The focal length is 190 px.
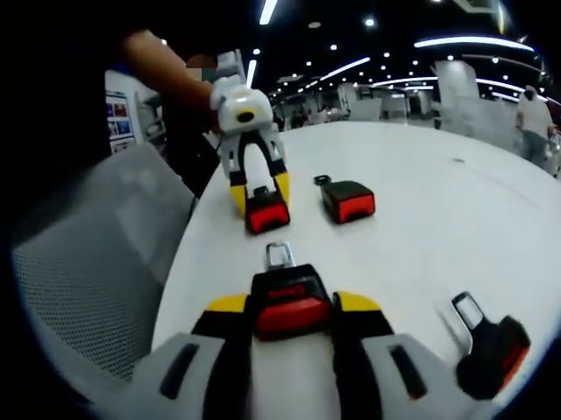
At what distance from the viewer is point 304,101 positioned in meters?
5.151

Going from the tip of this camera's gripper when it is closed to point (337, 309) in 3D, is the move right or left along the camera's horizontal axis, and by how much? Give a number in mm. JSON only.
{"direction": "right", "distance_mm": 25}

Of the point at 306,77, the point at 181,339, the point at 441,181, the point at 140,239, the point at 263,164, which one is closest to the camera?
the point at 181,339

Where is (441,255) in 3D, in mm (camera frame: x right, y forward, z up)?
(141, 122, -38)

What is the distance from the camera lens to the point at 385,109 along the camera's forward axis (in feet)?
14.989

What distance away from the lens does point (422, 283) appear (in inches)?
4.26

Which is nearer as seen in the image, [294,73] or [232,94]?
[232,94]

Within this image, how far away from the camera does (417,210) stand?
0.615ft

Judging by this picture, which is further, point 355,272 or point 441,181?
point 441,181

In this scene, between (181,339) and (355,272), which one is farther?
(355,272)

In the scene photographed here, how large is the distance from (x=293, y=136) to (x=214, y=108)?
0.858 metres

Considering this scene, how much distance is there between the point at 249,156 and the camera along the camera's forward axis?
2.373 ft

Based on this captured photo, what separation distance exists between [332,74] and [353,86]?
76.0cm

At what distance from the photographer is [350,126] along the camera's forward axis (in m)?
1.064

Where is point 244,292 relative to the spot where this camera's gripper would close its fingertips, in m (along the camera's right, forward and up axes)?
(-0.039, 0.019, -0.005)

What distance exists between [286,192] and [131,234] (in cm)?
22.1

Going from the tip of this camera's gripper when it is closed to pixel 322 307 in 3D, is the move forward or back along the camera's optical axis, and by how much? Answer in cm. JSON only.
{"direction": "back", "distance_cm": 2.7}

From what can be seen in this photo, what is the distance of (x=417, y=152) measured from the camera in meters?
0.389

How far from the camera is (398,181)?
0.263 metres

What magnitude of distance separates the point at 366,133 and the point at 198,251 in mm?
812

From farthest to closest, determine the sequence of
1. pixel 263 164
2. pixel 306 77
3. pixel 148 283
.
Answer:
pixel 306 77, pixel 263 164, pixel 148 283

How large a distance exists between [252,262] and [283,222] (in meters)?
0.064

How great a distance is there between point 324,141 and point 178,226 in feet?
2.016

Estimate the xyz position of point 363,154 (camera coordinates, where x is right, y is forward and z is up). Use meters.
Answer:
(0.198, 0.433, 0.156)

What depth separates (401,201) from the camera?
0.211m

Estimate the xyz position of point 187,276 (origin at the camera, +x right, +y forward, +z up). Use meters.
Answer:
(-0.109, 0.173, -0.068)

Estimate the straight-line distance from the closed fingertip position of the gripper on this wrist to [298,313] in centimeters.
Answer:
2.9
